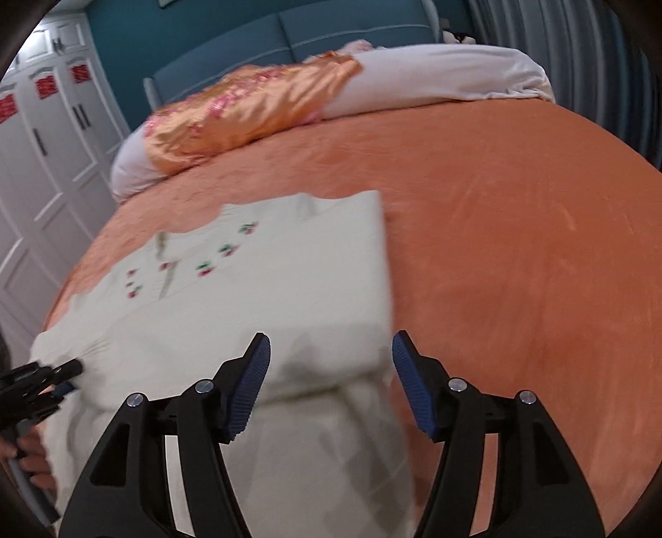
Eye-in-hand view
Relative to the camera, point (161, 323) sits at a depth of 7.8 in.
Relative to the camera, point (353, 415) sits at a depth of 4.5 in.
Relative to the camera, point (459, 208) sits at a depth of 8.5 in.
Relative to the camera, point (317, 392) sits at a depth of 5.1 in.
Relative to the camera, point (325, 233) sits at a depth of 8.3 in.
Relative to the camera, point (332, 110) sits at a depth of 21.5 in.
